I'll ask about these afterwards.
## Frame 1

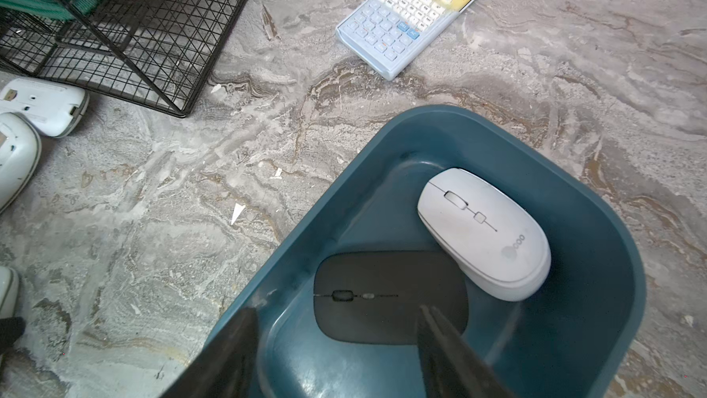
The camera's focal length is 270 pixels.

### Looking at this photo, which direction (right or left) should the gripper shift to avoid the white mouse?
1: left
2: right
1: left

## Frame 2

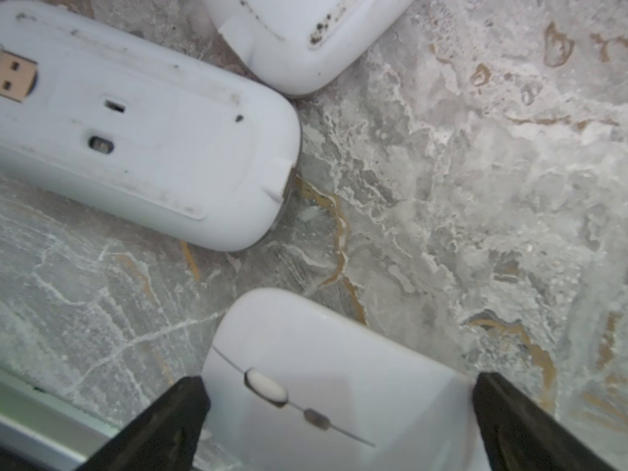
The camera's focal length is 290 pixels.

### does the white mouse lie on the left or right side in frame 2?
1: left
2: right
1: left

